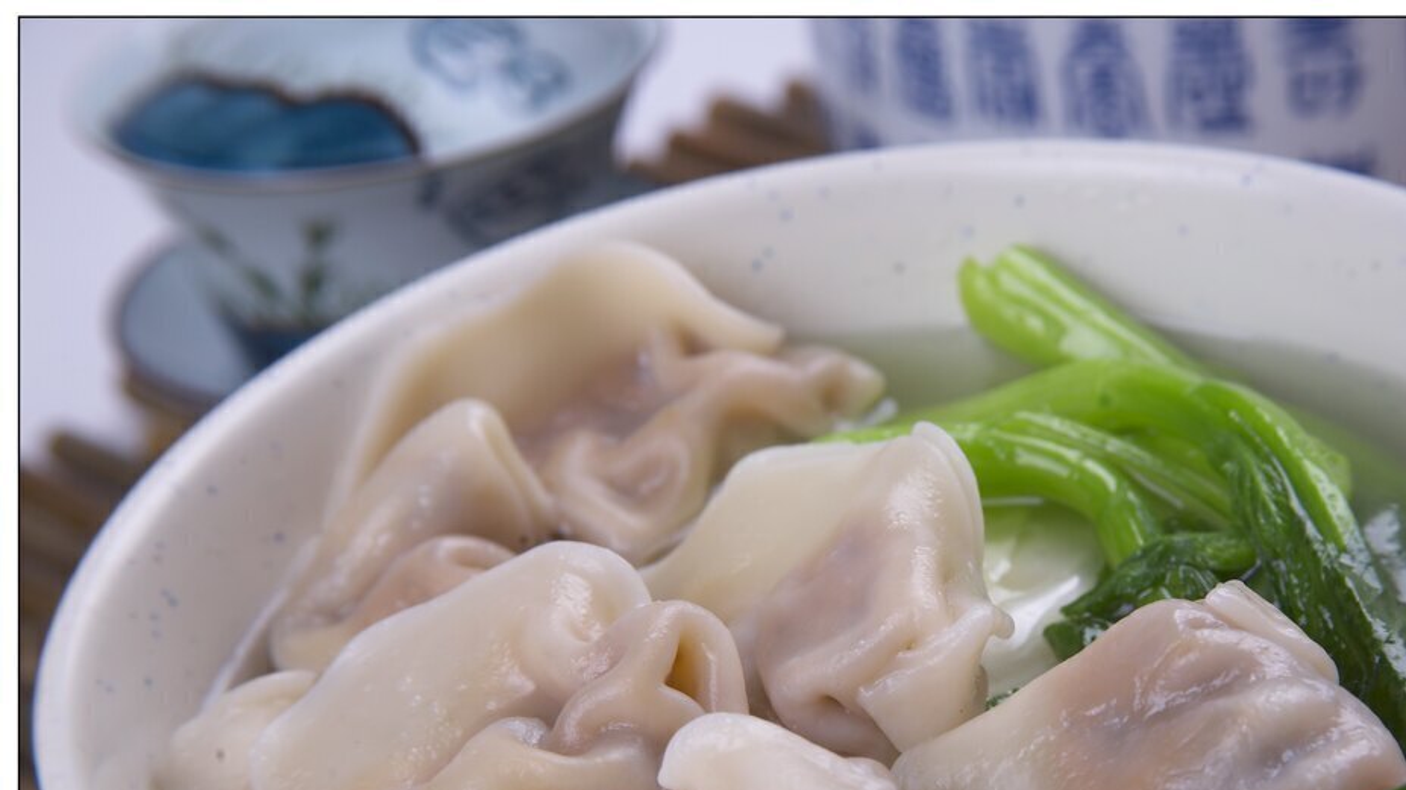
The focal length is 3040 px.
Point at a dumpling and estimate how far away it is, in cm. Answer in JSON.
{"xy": [621, 390], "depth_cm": 34.3}
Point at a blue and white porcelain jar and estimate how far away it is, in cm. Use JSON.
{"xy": [1308, 97], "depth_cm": 38.3}
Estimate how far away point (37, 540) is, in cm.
40.7
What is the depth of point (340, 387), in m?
0.326
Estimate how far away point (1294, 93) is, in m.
0.383
